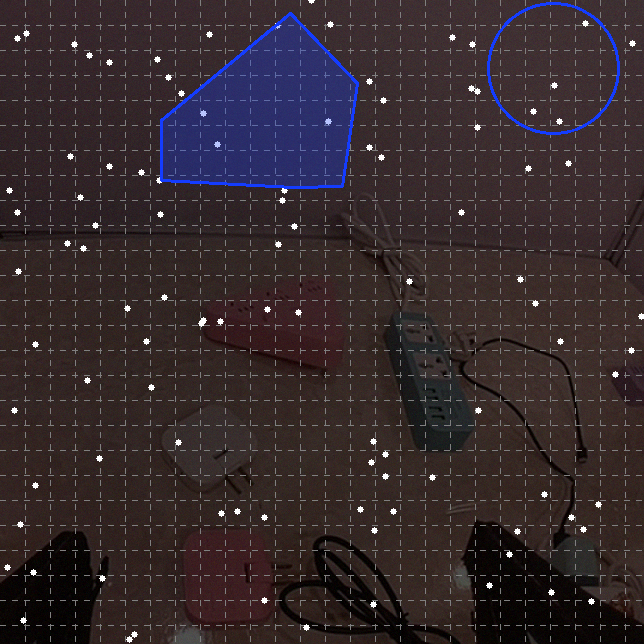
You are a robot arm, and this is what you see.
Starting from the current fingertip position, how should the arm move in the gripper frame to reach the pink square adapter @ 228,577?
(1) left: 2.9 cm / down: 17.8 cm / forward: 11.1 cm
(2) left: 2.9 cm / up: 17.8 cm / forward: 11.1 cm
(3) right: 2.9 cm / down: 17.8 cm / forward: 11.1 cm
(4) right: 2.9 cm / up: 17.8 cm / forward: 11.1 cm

1

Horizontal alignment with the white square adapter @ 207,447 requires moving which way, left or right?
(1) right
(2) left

2

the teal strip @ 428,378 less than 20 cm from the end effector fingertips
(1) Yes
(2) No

2

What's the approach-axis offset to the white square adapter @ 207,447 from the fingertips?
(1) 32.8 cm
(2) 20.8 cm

2

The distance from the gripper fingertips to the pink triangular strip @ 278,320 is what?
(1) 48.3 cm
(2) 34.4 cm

2

